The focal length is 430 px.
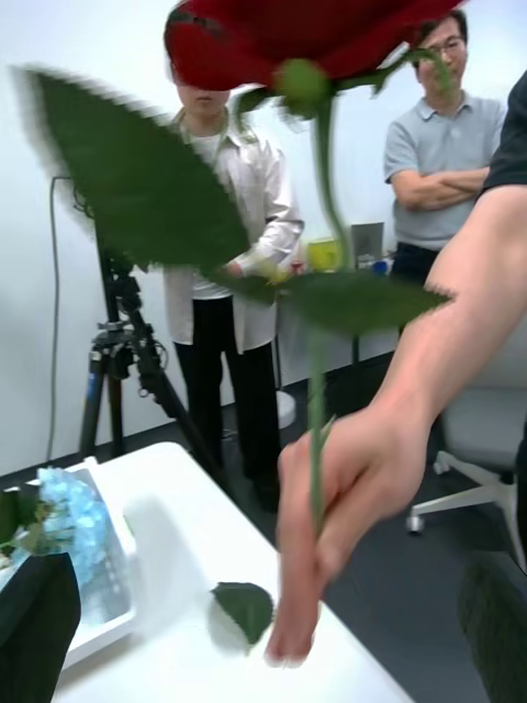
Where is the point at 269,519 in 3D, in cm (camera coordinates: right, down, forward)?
(4.6, 66.3, 172.1)

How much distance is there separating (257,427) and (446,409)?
703mm

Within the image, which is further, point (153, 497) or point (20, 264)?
point (20, 264)

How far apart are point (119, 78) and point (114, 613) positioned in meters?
2.023

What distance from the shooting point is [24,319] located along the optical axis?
201.5 centimetres

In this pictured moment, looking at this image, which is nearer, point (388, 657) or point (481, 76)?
point (388, 657)

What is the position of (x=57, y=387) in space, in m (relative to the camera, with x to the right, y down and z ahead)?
(-1.010, 0.172, 2.168)

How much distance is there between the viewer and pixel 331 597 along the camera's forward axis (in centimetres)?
141.0

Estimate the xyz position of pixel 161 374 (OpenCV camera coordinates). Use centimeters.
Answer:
(-23.2, 5.1, 104.4)

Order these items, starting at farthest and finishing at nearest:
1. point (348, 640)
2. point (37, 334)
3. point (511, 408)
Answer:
point (37, 334)
point (511, 408)
point (348, 640)

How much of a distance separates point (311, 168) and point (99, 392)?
1.862m

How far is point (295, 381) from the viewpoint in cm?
284.6

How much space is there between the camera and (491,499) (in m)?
1.573

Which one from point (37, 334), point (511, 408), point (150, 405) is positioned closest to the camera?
point (511, 408)

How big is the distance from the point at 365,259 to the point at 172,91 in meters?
1.317

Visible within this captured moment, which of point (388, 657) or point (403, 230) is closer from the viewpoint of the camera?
point (388, 657)

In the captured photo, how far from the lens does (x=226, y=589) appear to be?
576mm

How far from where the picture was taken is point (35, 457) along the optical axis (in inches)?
86.46

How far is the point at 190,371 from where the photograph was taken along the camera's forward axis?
1653 mm

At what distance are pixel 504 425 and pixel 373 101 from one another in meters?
1.977

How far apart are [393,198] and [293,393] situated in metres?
1.380

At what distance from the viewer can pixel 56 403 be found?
85.90 inches

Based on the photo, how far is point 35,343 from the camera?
6.784 ft
